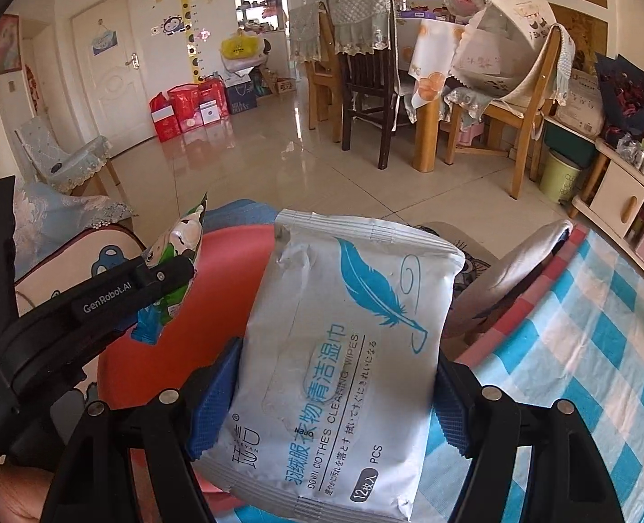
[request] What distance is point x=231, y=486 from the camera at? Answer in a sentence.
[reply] It's roughly 7.5 centimetres from the lens.
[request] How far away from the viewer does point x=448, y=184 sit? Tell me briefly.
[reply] Estimated at 120.1 centimetres.
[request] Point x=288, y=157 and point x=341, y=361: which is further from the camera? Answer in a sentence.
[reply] Point x=288, y=157 is further.
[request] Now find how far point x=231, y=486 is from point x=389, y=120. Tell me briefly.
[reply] About 132.6 centimetres, straight-line.
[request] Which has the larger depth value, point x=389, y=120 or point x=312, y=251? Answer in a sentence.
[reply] Point x=389, y=120 is more distant.
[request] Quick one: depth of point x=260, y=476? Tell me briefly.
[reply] Estimated at 7.7 centimetres.
